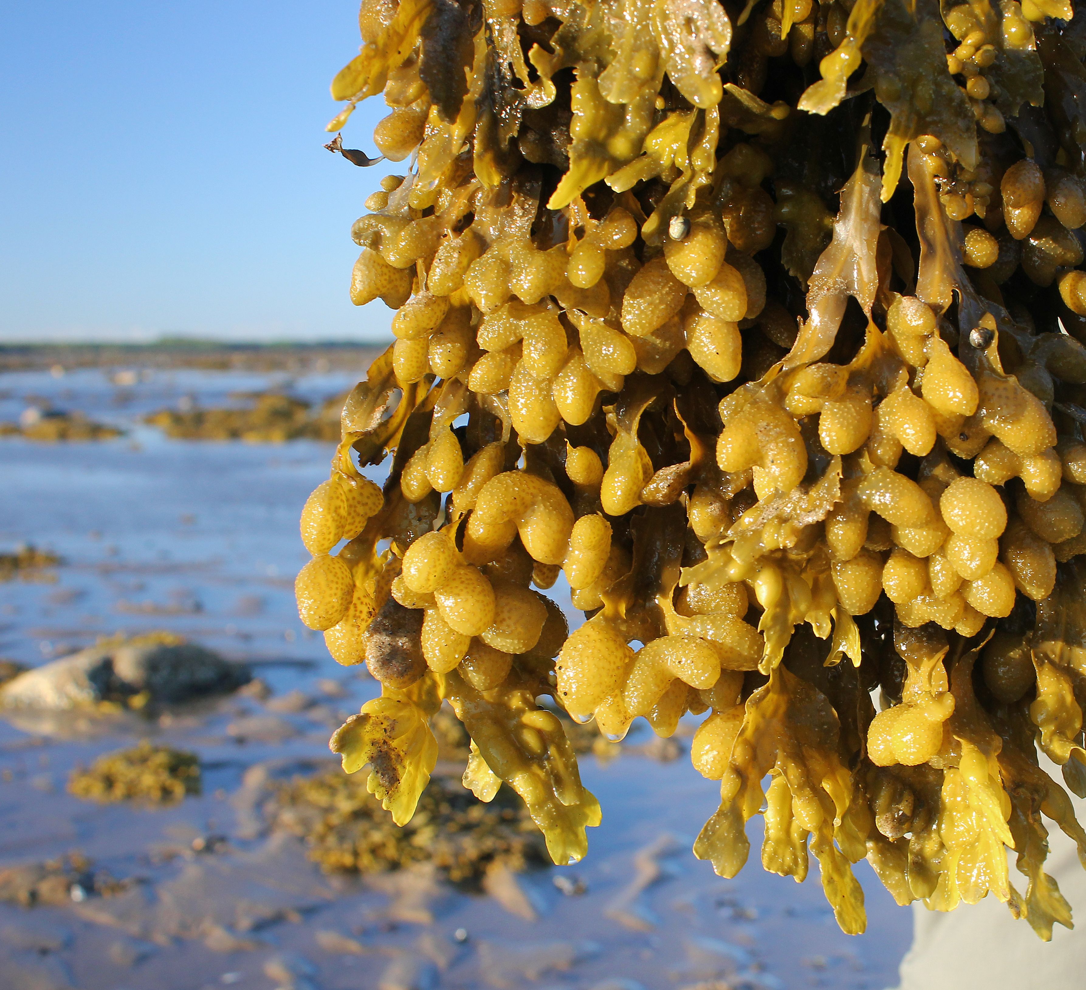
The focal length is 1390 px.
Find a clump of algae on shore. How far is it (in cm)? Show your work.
Position in the image: (426, 836)
Edge pixels: (269, 812), (545, 847)
Span in pixels = √((545 - 269)² + (847 - 812)²) = 278 px
Real span ≈ 61.3 cm
Depth = focal length · real span / span in pixels = 1390 · 61.3 / 278 = 306.5 cm
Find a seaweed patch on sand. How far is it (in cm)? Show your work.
Position in the image: (139, 776)
Edge pixels: (68, 782), (199, 771)
Span in pixels = √((199 - 68)² + (782 - 771)²) = 131 px
Real span ≈ 30.3 cm
Depth = focal length · real span / span in pixels = 1390 · 30.3 / 131 = 321.5 cm
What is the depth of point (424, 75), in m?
1.53
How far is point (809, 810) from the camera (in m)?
1.55
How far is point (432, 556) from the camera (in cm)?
151.7
